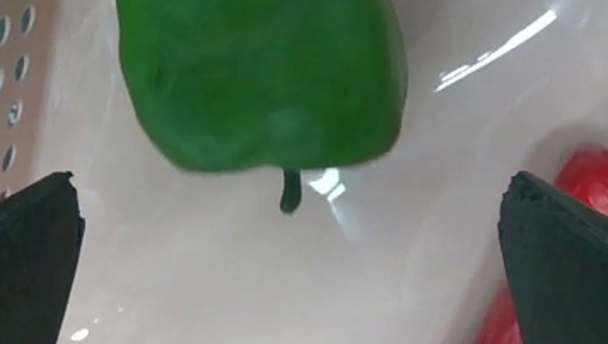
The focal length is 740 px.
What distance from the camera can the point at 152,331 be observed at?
0.277m

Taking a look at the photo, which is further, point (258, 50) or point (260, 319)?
point (260, 319)

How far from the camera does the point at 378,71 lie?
0.549 feet

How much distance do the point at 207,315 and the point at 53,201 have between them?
0.488 ft

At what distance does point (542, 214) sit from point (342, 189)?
130 mm

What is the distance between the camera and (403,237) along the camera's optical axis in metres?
0.258

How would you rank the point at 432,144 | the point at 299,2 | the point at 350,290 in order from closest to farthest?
the point at 299,2, the point at 432,144, the point at 350,290

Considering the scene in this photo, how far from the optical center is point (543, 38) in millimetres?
229

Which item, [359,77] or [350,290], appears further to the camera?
[350,290]

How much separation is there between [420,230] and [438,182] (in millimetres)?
19

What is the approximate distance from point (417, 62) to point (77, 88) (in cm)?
11.1

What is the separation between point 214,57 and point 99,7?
8.4cm

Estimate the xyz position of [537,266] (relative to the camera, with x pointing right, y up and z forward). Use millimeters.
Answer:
(40, -16, 128)

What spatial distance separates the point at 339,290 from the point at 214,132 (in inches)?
4.55

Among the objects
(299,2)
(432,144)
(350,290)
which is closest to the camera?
(299,2)

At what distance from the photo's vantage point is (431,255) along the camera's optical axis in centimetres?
26.0

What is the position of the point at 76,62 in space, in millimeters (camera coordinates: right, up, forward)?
(-74, 36, 238)

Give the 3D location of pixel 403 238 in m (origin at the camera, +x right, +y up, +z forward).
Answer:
(0.034, -0.022, 0.258)

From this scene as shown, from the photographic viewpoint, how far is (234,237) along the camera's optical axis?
10.25 inches

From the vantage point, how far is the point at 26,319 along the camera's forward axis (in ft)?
0.399

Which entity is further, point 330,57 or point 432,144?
point 432,144

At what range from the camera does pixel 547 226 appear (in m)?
0.123

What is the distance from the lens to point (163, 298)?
271 mm
